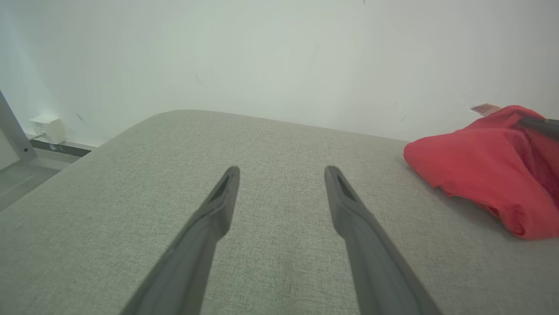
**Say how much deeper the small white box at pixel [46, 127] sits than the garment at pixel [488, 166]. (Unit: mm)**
By about 445 mm.

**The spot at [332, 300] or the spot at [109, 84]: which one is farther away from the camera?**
Farther: the spot at [109, 84]

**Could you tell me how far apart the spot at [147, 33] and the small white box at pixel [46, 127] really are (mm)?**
That's roughly 528 mm.

